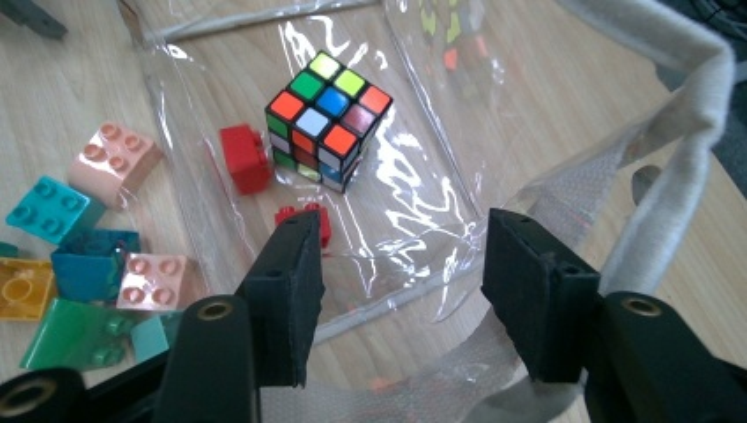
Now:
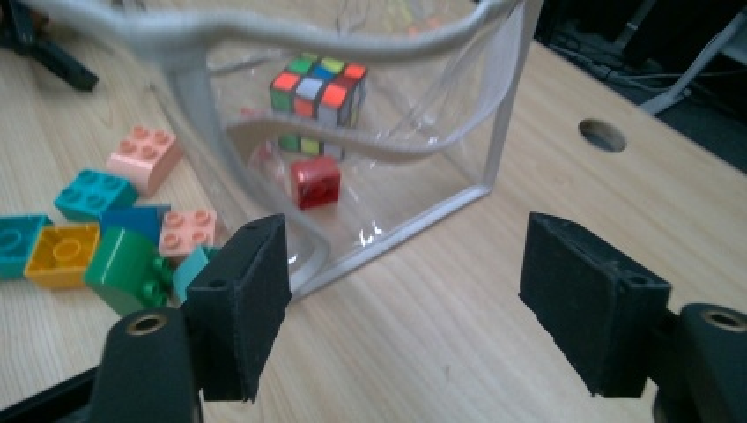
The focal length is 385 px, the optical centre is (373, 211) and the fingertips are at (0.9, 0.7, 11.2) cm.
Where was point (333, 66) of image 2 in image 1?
[348, 92]
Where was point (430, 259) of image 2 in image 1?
[409, 336]
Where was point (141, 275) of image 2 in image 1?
[91, 344]
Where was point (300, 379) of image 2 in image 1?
out of view
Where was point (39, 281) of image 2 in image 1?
out of view
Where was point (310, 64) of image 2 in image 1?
[320, 87]
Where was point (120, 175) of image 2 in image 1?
[84, 190]
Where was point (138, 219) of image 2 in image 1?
[92, 270]
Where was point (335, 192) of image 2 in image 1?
[326, 242]
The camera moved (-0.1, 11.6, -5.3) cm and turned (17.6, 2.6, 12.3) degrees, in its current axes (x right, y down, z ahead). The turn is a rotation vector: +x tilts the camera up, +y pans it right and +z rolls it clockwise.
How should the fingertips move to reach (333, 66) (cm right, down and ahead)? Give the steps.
In image 1: (348, 92)
Lens distortion: small
Without the rotation = (348, 92) rotated by (-17.6, -2.6, -12.3) degrees = (320, 222)
Disparity in y = 222 - 66 = 156 px
Pixels from centre = 222 - 211 = 11 px
Depth = (focal length · move down - pixels from centre · move ahead) / disparity = (385 · 11.6 - 11 · (-5.3)) / 156 = (4466 - (-58.3)) / 156 = 4524.3 / 156 = 29.0 cm
Right of the camera = (x - centre x) · depth / focal length = (333 - 373) · 29.0 / 385 = -3.0 cm
Down from the camera = (y - centre y) · depth / focal length = (66 - 211) · 29.0 / 385 = -10.9 cm
Offset = (right, down, depth) - fingertips = (-3.0, -10.9, 29.0) - (0.9, 0.7, 11.2) = (-3.9, -11.6, 17.8) cm
Between the fingers? no
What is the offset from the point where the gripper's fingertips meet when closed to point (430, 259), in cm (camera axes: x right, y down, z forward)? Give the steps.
In image 1: (409, 336)
Lens distortion: small
Without the rotation = (409, 336) rotated by (-17.6, -2.6, -12.3) degrees = (440, 473)
Disparity in y = 473 - 259 = 214 px
Pixels from centre = 473 - 211 = 262 px
Depth = (focal length · move down - pixels from centre · move ahead) / disparity = (385 · 11.6 - 262 · (-5.3)) / 214 = (4466 - (-1388.6)) / 214 = 5854.6 / 214 = 27.4 cm
Right of the camera = (x - centre x) · depth / focal length = (430 - 373) · 27.4 / 385 = 4.1 cm
Down from the camera = (y - centre y) · depth / focal length = (259 - 211) · 27.4 / 385 = 3.4 cm
Offset = (right, down, depth) - fingertips = (4.1, 3.4, 27.4) - (0.9, 0.7, 11.2) = (3.2, 2.7, 16.2) cm
Between the fingers? no
